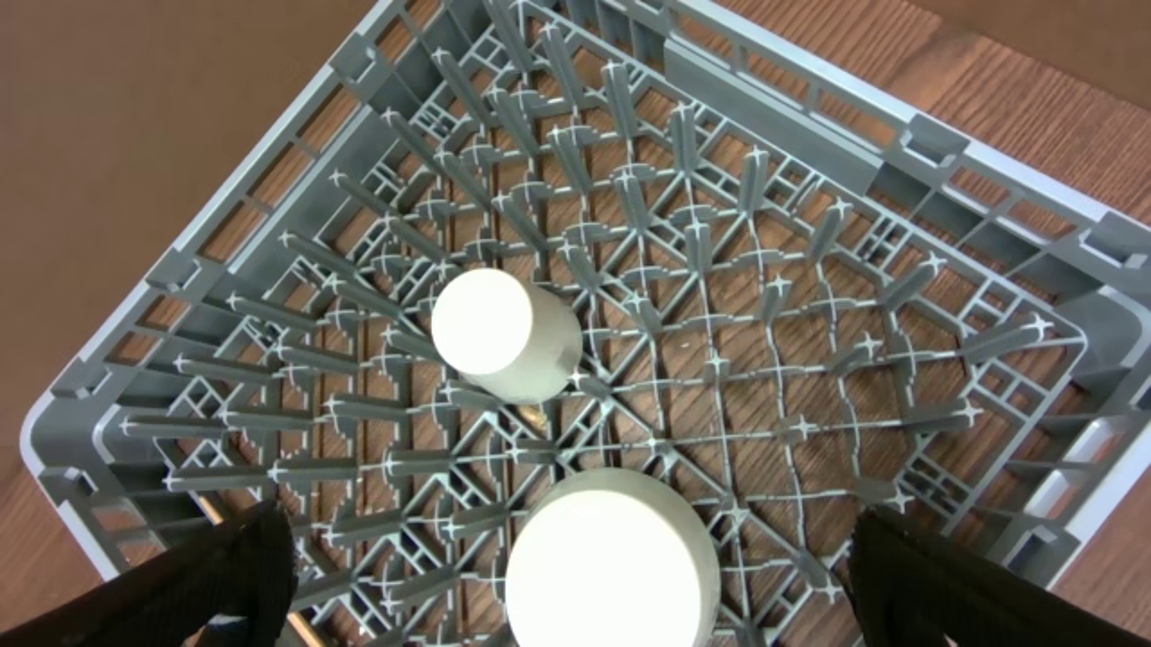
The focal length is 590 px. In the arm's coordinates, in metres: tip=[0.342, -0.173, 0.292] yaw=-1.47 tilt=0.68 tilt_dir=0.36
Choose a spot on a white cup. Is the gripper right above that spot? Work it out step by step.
White cup: at (506, 326)
Spot straight below the gripper: (659, 476)
Offset right in the image ≈ -0.074 m
Offset up in the image ≈ 0.077 m
Image right, in the arm's axes = (cos(yaw), sin(yaw)) = (cos(-1.47), sin(-1.47)) = (0.101, -0.995)
Image up, in the arm's axes = (-sin(yaw), cos(yaw)) = (0.995, 0.101)
Move = offset right * image right + offset up * image up = -0.074 * (0.101, -0.995) + 0.077 * (0.995, 0.101) = (0.069, 0.081) m
Target = tip + move = (0.342, -0.173) + (0.069, 0.081) = (0.411, -0.092) m
Distance to move = sqrt(0.069^2 + 0.081^2) = 0.106 m
Lined up (within 0.02 m)? 0.106 >= 0.02, so no
